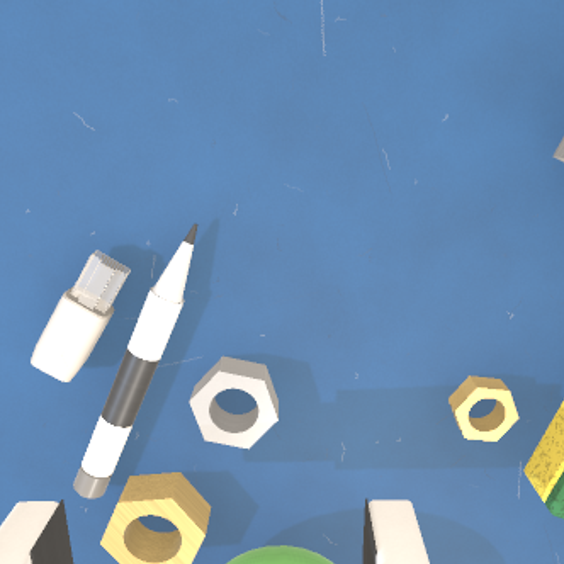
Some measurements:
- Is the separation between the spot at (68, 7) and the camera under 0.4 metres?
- Yes.
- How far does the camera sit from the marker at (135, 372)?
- 0.201 metres.
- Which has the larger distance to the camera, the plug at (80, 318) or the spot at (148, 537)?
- The spot at (148, 537).
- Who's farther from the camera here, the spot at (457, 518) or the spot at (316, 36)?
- The spot at (457, 518).
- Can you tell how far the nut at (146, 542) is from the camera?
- 0.222 metres.
